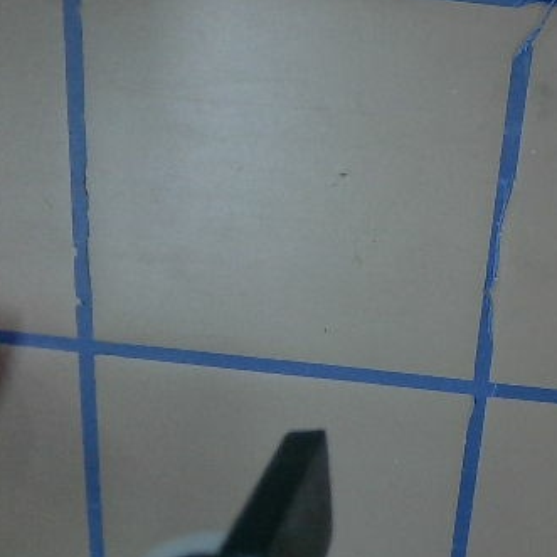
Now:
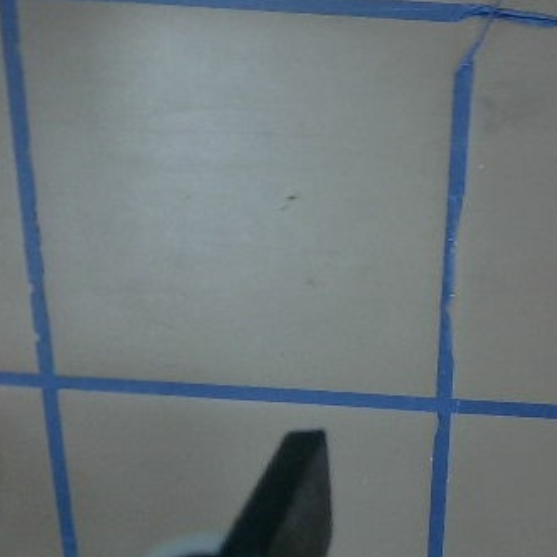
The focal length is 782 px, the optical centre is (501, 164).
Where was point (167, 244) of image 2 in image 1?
[215, 215]
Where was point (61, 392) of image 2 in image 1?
[98, 358]
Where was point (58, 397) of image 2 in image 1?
[94, 363]
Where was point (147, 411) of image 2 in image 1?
[182, 381]
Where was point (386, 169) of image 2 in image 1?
[438, 150]
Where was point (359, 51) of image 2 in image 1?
[419, 31]
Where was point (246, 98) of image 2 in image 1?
[304, 73]
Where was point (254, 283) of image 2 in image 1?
[299, 258]
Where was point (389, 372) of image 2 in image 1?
[427, 353]
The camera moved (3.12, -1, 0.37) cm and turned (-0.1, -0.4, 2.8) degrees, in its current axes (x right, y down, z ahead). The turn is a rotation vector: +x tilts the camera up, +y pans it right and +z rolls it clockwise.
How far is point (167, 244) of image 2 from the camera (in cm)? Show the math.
Same point in image 1: (215, 215)
Lens distortion: small
Without the rotation = (215, 215) rotated by (0.1, 0.4, -2.8) degrees = (224, 227)
Disparity in x = 224 − 167 = 57 px
Pixels from centre = 224 − 501 = -277 px
Depth = (focal length × move right − pixels from centre × move ahead) ÷ disparity = (782 × 3.12 − (-277) × 0.37) ÷ 57 = (2439.84 − (-102.49)) ÷ 57 = 2542.33 ÷ 57 = 44.6 cm
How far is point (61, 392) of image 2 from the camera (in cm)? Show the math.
Same point in image 1: (98, 358)
Lens distortion: small
Without the rotation = (98, 358) rotated by (0.1, 0.4, -2.8) degrees = (115, 375)
Disparity in x = 115 − 61 = 54 px
Pixels from centre = 115 − 501 = -386 px
Depth = (focal length × move right − pixels from centre × move ahead) ÷ disparity = (782 × 3.12 − (-386) × 0.37) ÷ 54 = (2439.84 − (-142.82)) ÷ 54 = 2582.66 ÷ 54 = 47.8 cm
